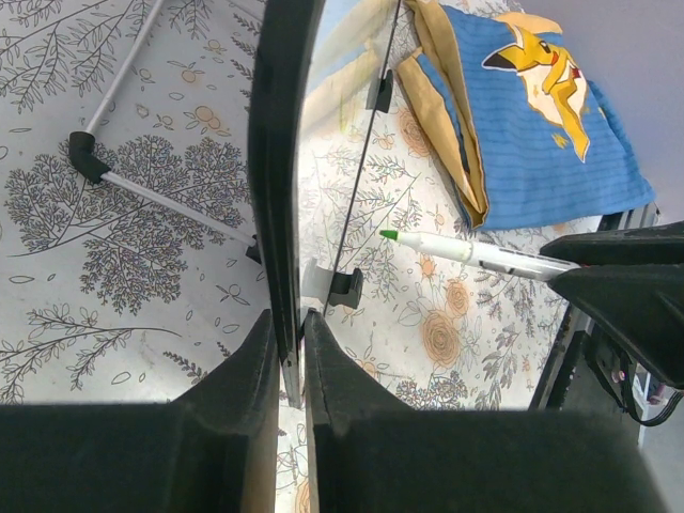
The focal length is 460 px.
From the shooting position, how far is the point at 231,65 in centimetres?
28.4

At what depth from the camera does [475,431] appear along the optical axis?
3.4 centimetres

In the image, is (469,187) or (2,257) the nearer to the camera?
(2,257)

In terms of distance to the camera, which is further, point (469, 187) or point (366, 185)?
point (469, 187)

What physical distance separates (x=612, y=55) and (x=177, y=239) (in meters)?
0.697

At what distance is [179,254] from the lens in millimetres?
227

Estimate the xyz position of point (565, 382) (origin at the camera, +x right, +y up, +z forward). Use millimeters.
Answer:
(204, -115, 437)

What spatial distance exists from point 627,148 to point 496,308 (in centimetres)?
47.7

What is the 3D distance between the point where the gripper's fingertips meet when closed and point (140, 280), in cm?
10.3

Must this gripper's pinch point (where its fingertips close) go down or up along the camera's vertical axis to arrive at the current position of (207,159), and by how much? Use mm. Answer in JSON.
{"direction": "up", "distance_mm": 75}

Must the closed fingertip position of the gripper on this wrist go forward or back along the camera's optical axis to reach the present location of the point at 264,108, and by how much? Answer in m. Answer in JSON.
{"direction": "back", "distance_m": 0.089}

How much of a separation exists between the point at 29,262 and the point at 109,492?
19.4cm

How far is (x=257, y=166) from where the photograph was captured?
6.4 cm

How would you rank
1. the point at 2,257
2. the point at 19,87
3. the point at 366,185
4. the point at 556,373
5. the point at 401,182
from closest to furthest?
the point at 2,257, the point at 19,87, the point at 366,185, the point at 401,182, the point at 556,373

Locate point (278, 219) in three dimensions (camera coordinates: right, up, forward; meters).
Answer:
(-0.010, 0.006, 0.069)

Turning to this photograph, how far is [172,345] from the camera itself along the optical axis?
213 mm

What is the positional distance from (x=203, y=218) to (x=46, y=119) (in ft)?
0.285

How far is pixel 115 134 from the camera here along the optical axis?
22.3 centimetres

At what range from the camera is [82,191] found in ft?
0.672

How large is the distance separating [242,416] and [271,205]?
32 mm

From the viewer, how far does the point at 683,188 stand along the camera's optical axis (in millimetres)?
730

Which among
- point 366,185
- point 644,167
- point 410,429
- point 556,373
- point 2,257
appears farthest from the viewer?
point 644,167

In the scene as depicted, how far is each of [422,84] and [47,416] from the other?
400 mm

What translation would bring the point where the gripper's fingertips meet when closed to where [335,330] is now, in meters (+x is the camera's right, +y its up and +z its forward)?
(0.011, -0.025, 0.132)

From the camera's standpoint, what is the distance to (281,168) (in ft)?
0.209

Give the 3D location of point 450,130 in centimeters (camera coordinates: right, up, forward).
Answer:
(8.9, 10.5, 39.3)
